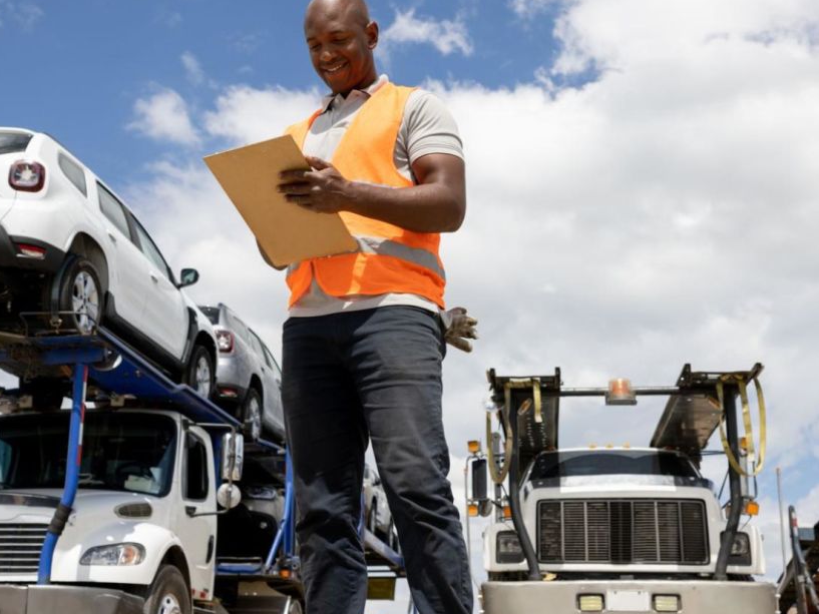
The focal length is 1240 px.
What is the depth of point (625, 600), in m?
9.60
